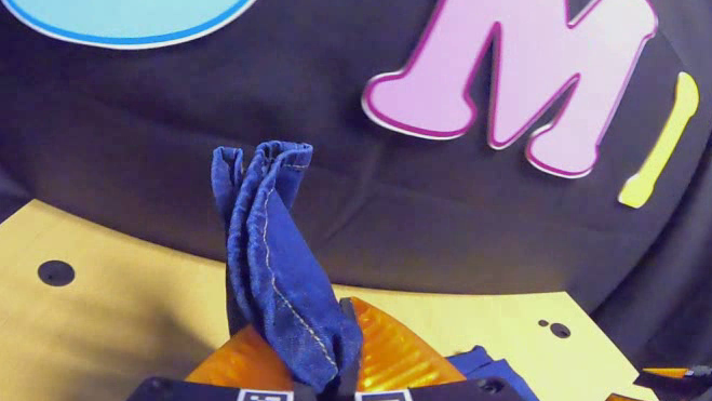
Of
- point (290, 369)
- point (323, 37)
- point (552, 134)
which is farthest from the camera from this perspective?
point (552, 134)

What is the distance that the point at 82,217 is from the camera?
16.02 inches

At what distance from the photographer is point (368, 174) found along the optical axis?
1.167ft

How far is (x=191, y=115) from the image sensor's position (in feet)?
0.930

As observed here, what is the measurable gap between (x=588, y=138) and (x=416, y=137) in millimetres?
240

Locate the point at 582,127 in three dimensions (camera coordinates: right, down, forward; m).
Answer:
(0.279, -0.086, 0.348)

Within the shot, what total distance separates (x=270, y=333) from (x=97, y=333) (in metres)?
0.374

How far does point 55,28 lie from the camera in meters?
0.188

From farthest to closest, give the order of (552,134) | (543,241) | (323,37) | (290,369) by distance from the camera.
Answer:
(543,241)
(552,134)
(323,37)
(290,369)

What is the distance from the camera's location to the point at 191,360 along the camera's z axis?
0.341m

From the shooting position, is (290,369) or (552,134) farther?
(552,134)

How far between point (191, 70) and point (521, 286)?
67.7 centimetres

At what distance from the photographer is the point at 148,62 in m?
0.238

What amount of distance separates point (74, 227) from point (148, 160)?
0.896ft

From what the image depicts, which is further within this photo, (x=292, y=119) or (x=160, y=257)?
(x=160, y=257)

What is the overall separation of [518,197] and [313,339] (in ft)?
1.266

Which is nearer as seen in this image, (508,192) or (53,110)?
(53,110)

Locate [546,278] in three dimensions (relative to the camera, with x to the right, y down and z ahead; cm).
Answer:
(38.0, 19.2, 60.9)

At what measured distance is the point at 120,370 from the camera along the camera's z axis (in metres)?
0.281

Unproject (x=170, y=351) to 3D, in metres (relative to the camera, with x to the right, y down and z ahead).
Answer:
(-0.212, 0.219, 0.338)

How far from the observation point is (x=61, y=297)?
0.310 metres

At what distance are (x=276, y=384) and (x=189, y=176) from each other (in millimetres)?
315

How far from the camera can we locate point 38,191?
36.4cm
